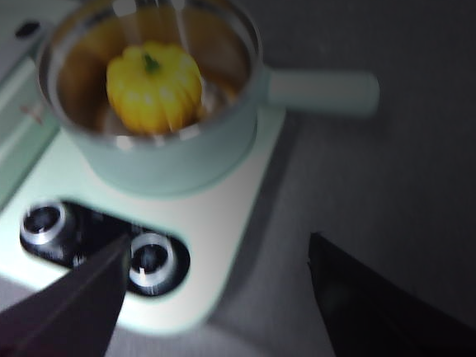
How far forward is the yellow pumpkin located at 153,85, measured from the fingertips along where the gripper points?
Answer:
~188 mm
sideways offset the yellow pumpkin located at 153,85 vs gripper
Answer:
left by 52 mm
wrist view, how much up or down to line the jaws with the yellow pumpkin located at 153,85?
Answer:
up by 20 mm
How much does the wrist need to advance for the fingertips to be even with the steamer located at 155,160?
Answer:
~119 mm
